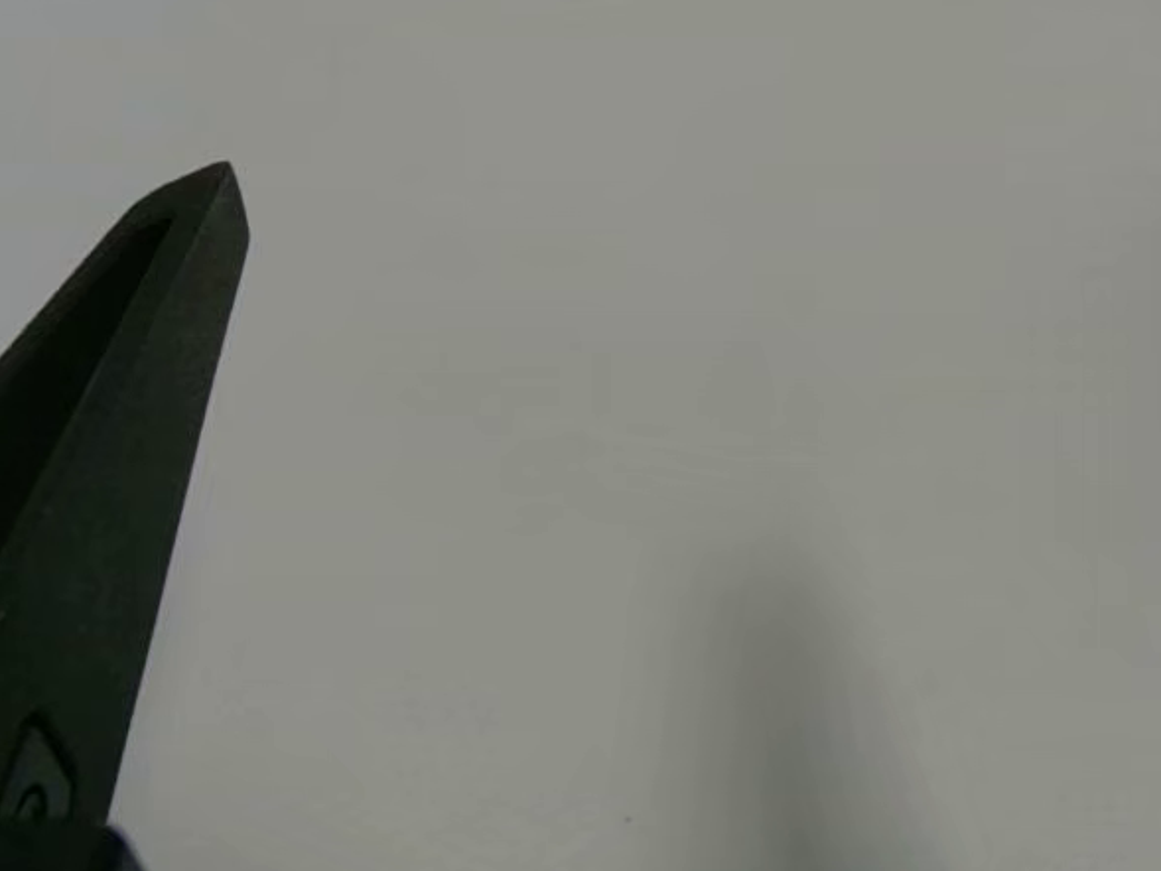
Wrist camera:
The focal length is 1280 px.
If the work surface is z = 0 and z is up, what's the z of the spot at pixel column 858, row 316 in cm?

0.0

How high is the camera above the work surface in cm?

18.0

